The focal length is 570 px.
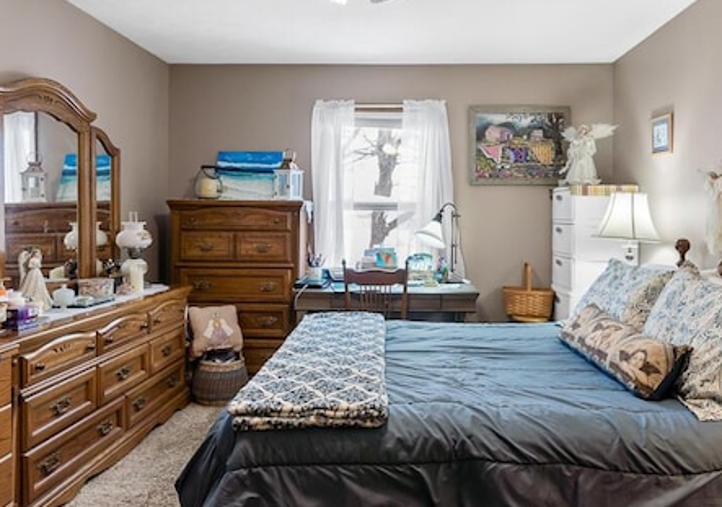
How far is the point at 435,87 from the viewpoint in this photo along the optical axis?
14.8ft

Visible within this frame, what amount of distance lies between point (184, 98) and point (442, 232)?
7.62 ft

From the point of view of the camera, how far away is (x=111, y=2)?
132 inches

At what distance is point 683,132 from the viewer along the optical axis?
328cm

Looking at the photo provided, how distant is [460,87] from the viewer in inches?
177

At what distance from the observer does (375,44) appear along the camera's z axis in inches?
158

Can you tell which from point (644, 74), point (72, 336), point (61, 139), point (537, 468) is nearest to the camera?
point (537, 468)

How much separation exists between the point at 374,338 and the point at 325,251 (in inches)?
84.7

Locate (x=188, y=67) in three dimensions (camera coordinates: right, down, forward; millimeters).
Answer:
(-1373, -1482, 4643)

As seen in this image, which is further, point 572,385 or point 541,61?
point 541,61

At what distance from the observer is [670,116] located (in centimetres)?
344

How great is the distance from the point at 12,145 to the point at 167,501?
1860mm

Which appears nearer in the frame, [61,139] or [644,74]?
[61,139]

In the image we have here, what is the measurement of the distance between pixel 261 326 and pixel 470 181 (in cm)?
198

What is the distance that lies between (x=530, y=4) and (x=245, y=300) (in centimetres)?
270

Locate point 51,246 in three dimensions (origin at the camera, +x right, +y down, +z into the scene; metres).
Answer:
(-1.67, -0.03, 3.15)

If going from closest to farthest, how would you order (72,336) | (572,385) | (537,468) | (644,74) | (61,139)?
(537,468)
(572,385)
(72,336)
(61,139)
(644,74)

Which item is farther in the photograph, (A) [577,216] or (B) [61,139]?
(A) [577,216]

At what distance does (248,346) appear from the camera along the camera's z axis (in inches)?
164

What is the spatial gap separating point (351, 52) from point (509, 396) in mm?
3128

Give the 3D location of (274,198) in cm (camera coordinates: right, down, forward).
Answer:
(-63, -41, 423)

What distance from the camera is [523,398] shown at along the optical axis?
184 cm

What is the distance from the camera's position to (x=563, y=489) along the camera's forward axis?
1564 mm
